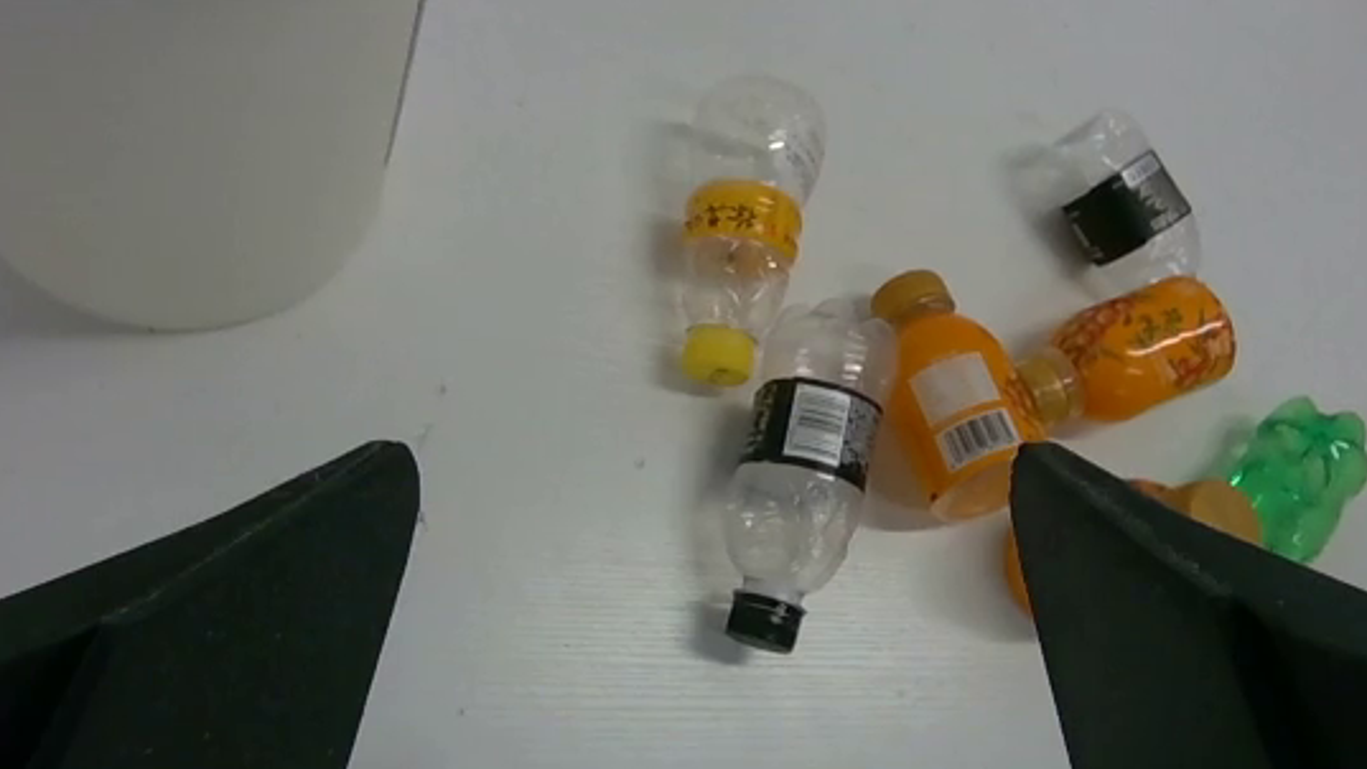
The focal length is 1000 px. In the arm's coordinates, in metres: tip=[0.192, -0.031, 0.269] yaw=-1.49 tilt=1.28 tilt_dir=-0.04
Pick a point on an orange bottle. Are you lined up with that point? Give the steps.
Orange bottle: at (1154, 345)
Where the gripper would land, going straight down: (485, 640)
Error right in the image ≈ 0.305 m
Error up in the image ≈ 0.144 m
Image right, in the arm's axes = (cos(yaw), sin(yaw)) = (cos(-1.49), sin(-1.49)) = (0.081, -0.997)
Image up, in the arm's axes = (-sin(yaw), cos(yaw)) = (0.997, 0.081)
Move = error right × image right + error up × image up = 0.305 × (0.081, -0.997) + 0.144 × (0.997, 0.081) = (0.168, -0.292) m
Target = tip + move = (0.192, -0.031) + (0.168, -0.292) = (0.360, -0.323) m
Length of the move = √(0.168² + (-0.292)²) = 0.337 m
Lined up (within 0.02 m)? 0.337 ≥ 0.02, so no
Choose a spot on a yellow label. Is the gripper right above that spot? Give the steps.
Yellow label: at (724, 210)
Where the gripper would land, going straight down: (485, 640)
Error right in the image ≈ 0.083 m
Error up in the image ≈ 0.187 m
Image right, in the arm's axes = (cos(yaw), sin(yaw)) = (cos(-1.49), sin(-1.49)) = (0.081, -0.997)
Image up, in the arm's axes = (-sin(yaw), cos(yaw)) = (0.997, 0.081)
Move = error right × image right + error up × image up = 0.083 × (0.081, -0.997) + 0.187 × (0.997, 0.081) = (0.193, -0.068) m
Target = tip + move = (0.192, -0.031) + (0.193, -0.068) = (0.385, -0.099) m
Length of the move = √(0.193² + (-0.068)²) = 0.205 m
Lined up (within 0.02 m)? 0.205 ≥ 0.02, so no
